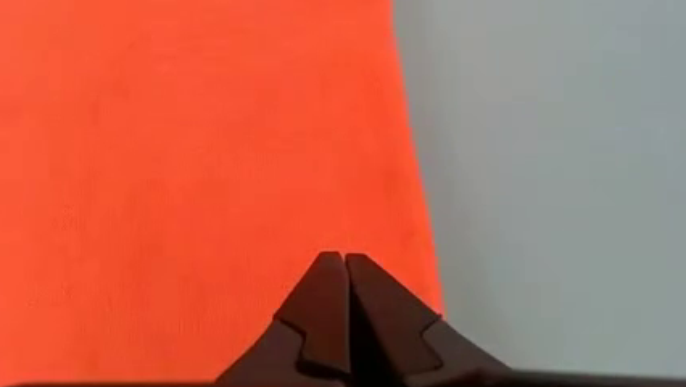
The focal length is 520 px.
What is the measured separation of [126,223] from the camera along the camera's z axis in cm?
15.5

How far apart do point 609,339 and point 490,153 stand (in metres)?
0.07

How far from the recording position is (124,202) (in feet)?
0.52

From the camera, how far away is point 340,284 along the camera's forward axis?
87 millimetres

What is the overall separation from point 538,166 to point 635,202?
3.3cm

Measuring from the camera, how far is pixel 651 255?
18.0 cm

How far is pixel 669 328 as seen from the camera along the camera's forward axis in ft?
0.58

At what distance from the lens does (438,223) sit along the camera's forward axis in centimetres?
17.4

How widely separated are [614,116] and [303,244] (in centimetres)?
11.2

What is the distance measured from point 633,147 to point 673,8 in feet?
0.17

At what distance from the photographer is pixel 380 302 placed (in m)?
0.08

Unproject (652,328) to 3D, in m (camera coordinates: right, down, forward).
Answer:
(0.097, 0.043, 0.177)

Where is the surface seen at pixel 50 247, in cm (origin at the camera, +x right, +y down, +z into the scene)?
(-9.0, 1.7, 15.1)

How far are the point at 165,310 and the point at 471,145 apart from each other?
4.34 inches

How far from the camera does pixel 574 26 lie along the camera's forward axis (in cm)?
18.6

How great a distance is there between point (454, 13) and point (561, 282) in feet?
0.32

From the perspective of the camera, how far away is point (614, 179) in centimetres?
18.1

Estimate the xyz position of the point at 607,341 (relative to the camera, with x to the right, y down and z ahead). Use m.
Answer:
(0.083, 0.047, 0.175)
